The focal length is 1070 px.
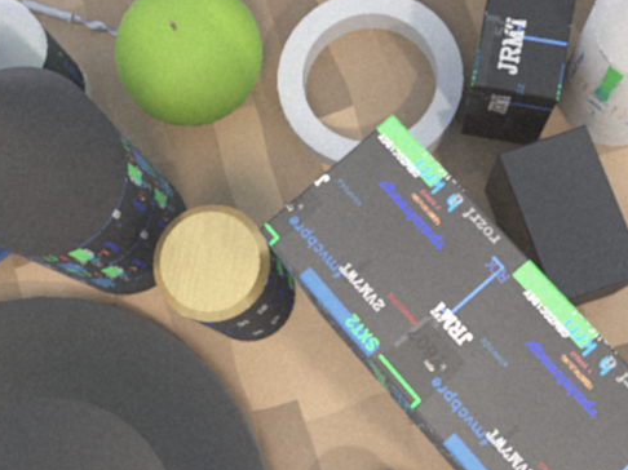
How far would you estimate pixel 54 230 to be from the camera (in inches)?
16.89

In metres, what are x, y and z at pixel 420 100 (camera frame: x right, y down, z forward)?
(0.062, -0.078, 0.619)

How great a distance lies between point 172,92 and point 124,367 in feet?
0.510

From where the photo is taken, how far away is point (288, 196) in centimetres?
61.5

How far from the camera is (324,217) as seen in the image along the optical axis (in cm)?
33.6

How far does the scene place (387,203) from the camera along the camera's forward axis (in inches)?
13.21

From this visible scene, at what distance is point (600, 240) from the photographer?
1.682 feet

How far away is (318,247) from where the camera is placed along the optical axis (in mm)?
335

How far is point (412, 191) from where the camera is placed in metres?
0.335

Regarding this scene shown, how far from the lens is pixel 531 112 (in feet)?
1.795

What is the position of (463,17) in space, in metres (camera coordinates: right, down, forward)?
(0.087, -0.128, 0.625)

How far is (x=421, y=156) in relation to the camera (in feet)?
1.106

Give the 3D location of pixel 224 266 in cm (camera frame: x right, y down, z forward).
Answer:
(-4.0, 1.4, 47.5)
